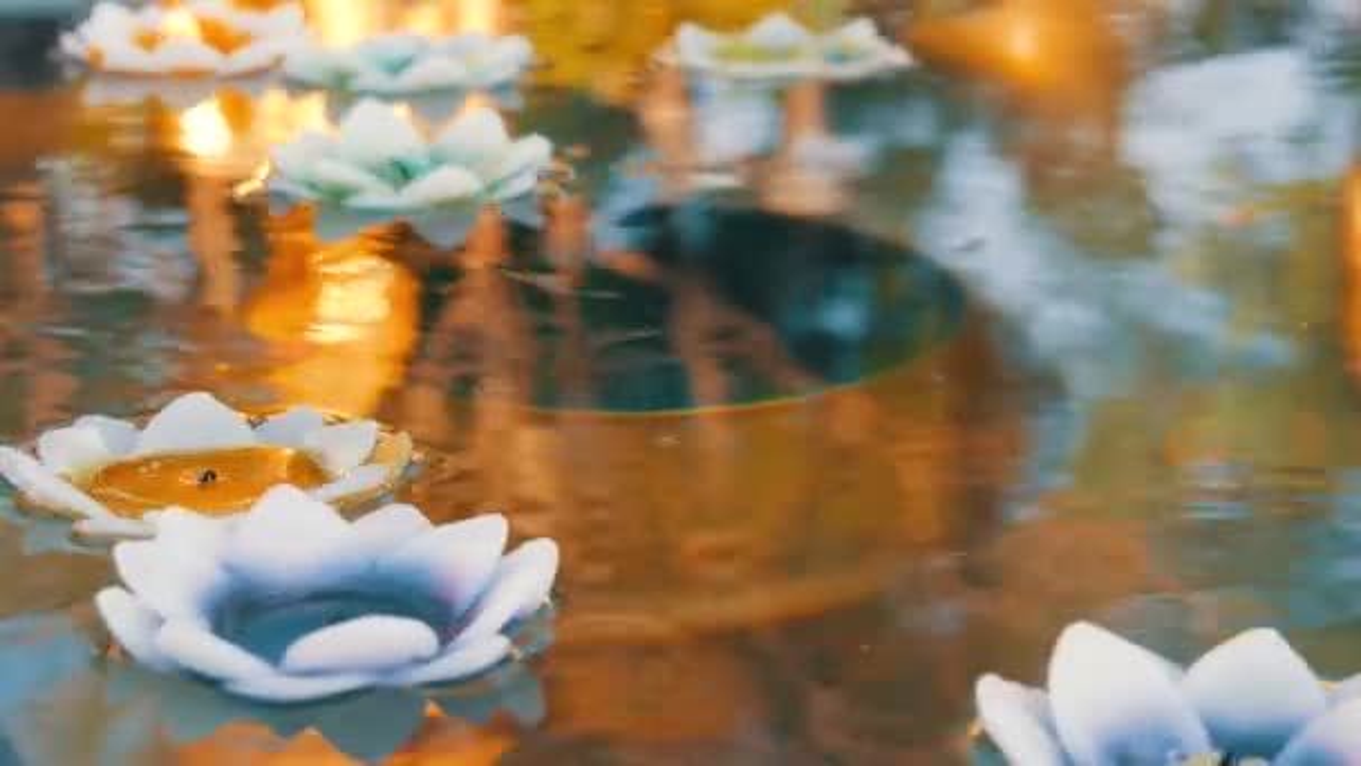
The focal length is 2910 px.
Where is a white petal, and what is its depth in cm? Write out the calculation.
Pixel: (361, 646)
Edges: (283, 659), (435, 637)
Size in the image = √((435 − 283)² + (659 − 637)²) = 154 px
True size ≈ 3.0 cm
Depth = focal length × true size / size in the image = 2910 × 3.0 / 154 = 56.7 cm
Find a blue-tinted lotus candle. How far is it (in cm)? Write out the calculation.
Pixel: (325, 599)
Edges: (97, 603), (549, 590)
Size in the image = √((549 − 97)² + (603 − 590)²) = 452 px
True size ≈ 9.3 cm
Depth = focal length × true size / size in the image = 2910 × 9.3 / 452 = 59.9 cm
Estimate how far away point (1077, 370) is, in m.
0.762
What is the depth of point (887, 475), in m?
0.687
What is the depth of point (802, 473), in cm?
68.7
